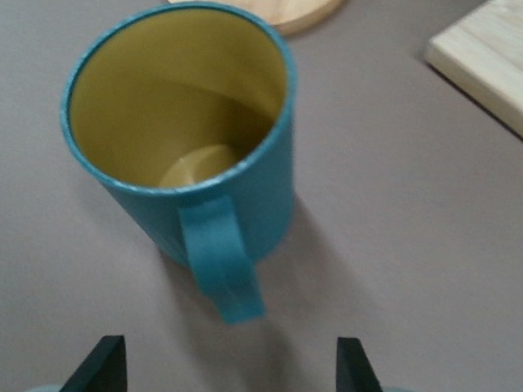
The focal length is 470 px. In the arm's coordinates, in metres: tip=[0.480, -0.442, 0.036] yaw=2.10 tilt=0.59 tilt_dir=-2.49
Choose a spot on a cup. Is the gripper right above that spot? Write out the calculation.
Cup: at (185, 143)
Where the gripper would land: (245, 387)
Gap right in the image: about -0.030 m
Gap up in the image: about 0.121 m
Image right, in the arm's axes = (cos(yaw), sin(yaw)) = (cos(2.10), sin(2.10)) = (-0.505, 0.863)
Image up, in the arm's axes = (-sin(yaw), cos(yaw)) = (-0.863, -0.505)
Move = gap right * image right + gap up * image up = -0.030 * (-0.505, 0.863) + 0.121 * (-0.863, -0.505) = (-0.089, -0.087) m
Goal = tip + move = (0.480, -0.442) + (-0.089, -0.087) = (0.391, -0.529) m
Length of the move = sqrt((-0.089)^2 + (-0.087)^2) = 0.124 m
Lined up (within 0.02 m)? 0.124 >= 0.02, so no
